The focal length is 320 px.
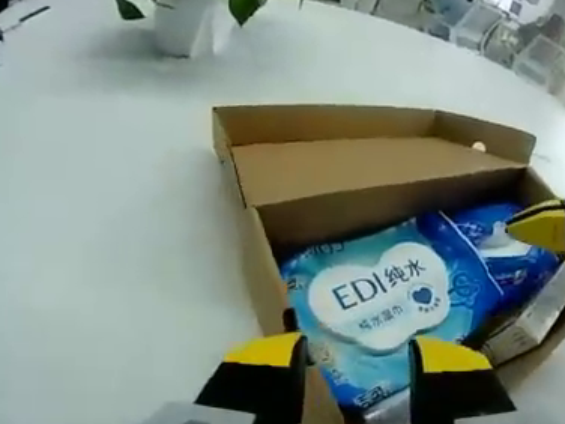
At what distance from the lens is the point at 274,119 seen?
31.0 centimetres

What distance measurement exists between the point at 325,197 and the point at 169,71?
37.2cm

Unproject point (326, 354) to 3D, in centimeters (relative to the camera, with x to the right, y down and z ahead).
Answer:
(2.3, 8.8, 18.1)

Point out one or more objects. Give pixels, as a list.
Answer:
- white table (59, 206)

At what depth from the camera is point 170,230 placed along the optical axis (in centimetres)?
26.5

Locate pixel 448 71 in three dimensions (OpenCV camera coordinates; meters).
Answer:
(0.389, -0.343, 0.635)

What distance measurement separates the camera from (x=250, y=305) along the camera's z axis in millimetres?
233

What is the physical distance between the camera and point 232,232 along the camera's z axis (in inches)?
10.78

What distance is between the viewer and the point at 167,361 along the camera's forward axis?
7.77 inches

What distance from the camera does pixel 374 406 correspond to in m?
0.162

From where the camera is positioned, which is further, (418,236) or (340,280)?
(418,236)

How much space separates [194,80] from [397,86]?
35.1cm

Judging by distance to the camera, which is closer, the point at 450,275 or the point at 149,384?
the point at 149,384

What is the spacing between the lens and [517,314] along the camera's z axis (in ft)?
0.620

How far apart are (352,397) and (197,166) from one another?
25.2 centimetres

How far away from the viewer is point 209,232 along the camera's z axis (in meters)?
0.271

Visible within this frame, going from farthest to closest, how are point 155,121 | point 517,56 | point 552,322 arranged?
1. point 517,56
2. point 155,121
3. point 552,322
